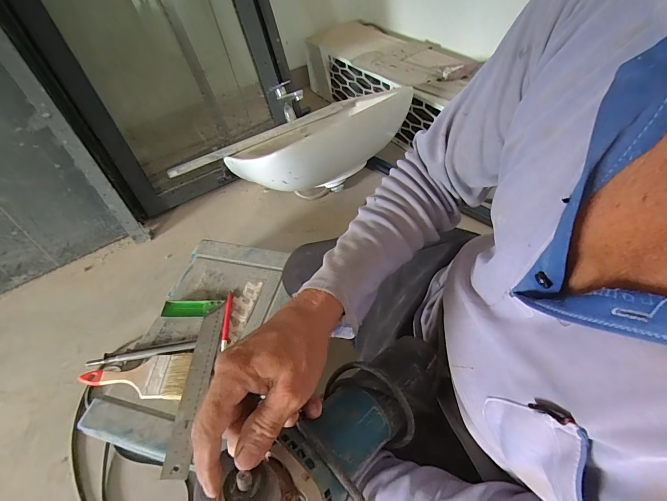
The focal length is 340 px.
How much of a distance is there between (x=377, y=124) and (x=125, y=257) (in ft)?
2.539

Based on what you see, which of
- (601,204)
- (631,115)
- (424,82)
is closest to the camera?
(631,115)

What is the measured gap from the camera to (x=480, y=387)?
282 millimetres

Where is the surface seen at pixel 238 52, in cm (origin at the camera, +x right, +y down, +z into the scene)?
(-32.5, -68.0, 114.7)

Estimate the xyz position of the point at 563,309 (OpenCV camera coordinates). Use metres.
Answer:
(0.131, 0.033, 0.190)

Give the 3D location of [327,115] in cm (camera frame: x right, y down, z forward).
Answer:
(-1.7, -42.8, 105.6)

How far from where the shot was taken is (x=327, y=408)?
30.3cm

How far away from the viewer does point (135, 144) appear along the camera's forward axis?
3.977 feet

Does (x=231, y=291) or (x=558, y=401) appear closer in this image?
(x=558, y=401)

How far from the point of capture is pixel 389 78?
3.680ft

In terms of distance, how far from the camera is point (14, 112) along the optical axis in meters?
0.711

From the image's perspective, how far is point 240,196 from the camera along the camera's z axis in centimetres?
109.7

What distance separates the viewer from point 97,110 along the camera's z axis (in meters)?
0.825

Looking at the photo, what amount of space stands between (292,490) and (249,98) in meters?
1.072

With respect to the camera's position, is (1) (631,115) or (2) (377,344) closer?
(1) (631,115)

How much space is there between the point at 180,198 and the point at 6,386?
588mm

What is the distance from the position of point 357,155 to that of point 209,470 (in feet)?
2.619

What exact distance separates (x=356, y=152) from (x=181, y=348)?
2.016 feet

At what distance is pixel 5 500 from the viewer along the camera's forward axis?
604mm

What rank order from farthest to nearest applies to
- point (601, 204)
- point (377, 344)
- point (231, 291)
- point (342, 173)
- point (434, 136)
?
point (342, 173) → point (231, 291) → point (377, 344) → point (434, 136) → point (601, 204)

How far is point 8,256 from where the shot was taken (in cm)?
84.6

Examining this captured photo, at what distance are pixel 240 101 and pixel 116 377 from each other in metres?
0.829
